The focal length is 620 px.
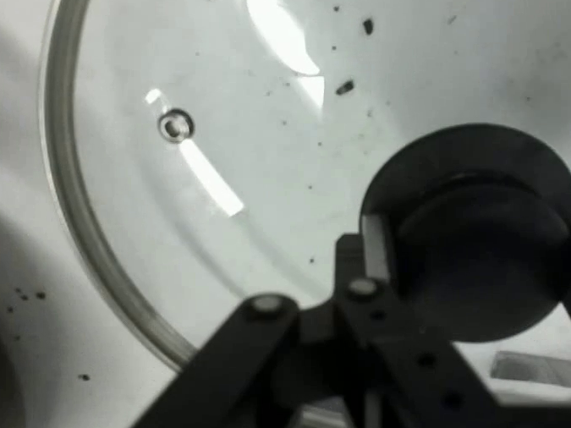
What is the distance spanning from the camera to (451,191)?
15.4 cm

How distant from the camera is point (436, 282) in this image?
15.9 centimetres

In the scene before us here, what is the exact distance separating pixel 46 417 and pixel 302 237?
19.3 centimetres

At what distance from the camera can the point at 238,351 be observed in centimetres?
10.8

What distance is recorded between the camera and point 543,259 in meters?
0.153

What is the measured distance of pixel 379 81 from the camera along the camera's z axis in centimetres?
22.3

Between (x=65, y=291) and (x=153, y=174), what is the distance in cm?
8.3

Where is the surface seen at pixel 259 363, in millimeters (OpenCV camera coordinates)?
(-4, 24, 104)

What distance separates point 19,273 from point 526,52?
241 mm

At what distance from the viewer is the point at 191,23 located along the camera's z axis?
0.223 meters

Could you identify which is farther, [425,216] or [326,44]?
[326,44]

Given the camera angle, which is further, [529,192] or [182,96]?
[182,96]

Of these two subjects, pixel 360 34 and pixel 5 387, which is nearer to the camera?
pixel 360 34

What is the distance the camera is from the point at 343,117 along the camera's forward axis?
0.234 meters

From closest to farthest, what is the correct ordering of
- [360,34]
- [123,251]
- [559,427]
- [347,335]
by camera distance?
[559,427], [347,335], [360,34], [123,251]

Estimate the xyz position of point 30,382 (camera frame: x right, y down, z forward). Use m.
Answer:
(-0.131, 0.087, 0.347)

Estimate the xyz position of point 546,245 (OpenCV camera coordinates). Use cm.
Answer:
(6.6, 0.8, 15.2)

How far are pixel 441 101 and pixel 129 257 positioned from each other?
154mm

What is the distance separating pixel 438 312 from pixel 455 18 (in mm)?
104

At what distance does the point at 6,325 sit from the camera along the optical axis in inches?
12.73

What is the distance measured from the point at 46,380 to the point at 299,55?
0.226m

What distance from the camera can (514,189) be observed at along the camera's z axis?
0.151 meters

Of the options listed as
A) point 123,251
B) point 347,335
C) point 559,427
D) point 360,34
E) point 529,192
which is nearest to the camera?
point 559,427
